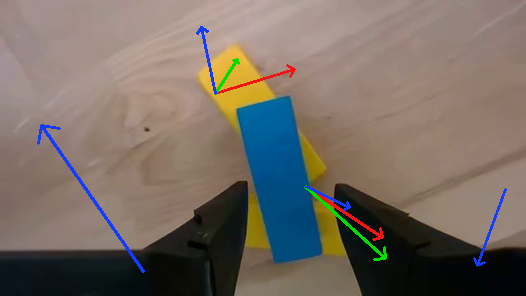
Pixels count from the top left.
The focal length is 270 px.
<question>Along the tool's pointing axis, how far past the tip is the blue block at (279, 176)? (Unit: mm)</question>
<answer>About 10 millimetres, forward only.</answer>
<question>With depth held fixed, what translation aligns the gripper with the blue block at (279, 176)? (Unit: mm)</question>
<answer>About 4 millimetres left and 5 millimetres up.</answer>
